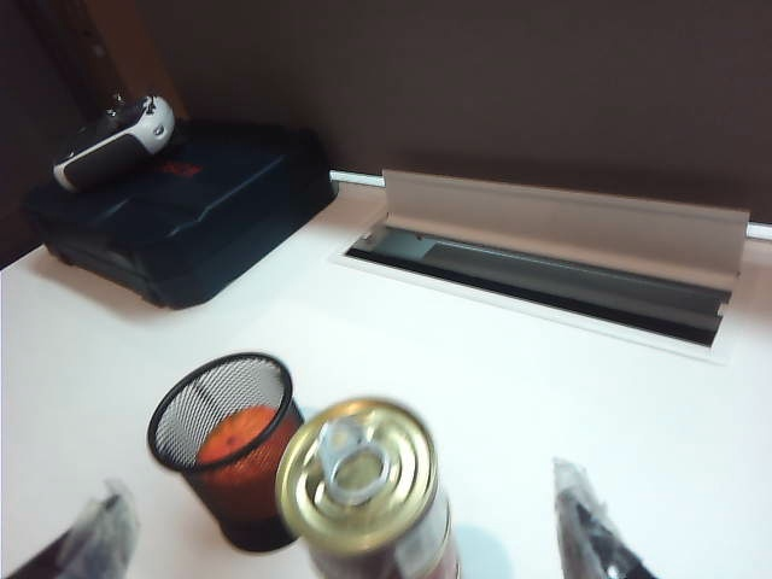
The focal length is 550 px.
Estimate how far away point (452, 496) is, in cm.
36.1
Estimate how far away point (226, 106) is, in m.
0.793
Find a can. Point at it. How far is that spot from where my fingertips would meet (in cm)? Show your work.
Where the fingertips would meet: at (341, 501), depth ≈ 9.6 cm
Can: at (360, 493), depth ≈ 17.5 cm
Ahead = object depth − fingertip depth = 17.5 − 9.6 = 7.9 cm
Right of the fingertips ≈ -0.2 cm
Down from the fingertips ≈ 2.8 cm
Total distance = √(ahead² + right² + down²) = √(7.9² + (-0.2)² + 2.8²) = 8.4 cm
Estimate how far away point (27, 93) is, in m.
2.535
